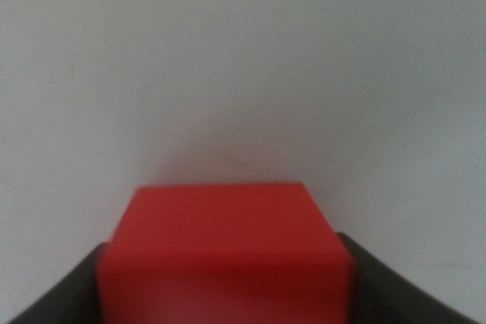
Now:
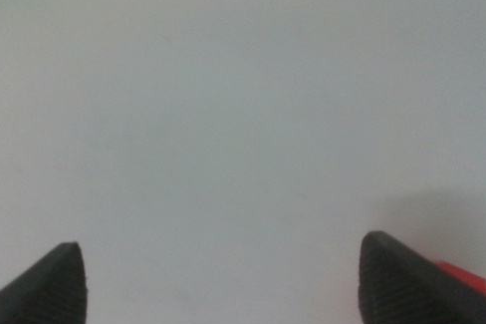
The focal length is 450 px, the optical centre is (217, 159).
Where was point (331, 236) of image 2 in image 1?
[66, 117]
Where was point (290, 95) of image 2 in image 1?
out of view
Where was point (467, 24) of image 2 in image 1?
out of view
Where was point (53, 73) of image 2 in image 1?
out of view
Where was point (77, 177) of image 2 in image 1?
out of view
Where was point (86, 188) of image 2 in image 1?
out of view
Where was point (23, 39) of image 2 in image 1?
out of view
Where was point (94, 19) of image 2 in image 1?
out of view
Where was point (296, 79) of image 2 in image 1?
out of view
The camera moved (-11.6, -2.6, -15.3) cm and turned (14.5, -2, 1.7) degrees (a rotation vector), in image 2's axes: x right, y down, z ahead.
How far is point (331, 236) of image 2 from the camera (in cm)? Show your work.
Match in image 1: (66, 117)
Lens distortion: small
Corrected for the turn = (66, 117) rotated by (-14.5, 2, -1.7) degrees = (82, 236)
Parallax in x = 82 − 331 = -249 px
Pixels from centre = 82 − 217 = -135 px
Depth = (focal length × move right − pixels from centre × move ahead) / parallax = (450 × (-11.6) − (-135) × (-15.3)) / (-249) = (-5220 − 2065.5) / (-249) = -7285.5 / (-249) = 29.3 cm
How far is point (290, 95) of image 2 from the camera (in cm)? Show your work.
Match in image 1: out of view, so can't triangulate
Estimated depth ≈ 30.0 cm
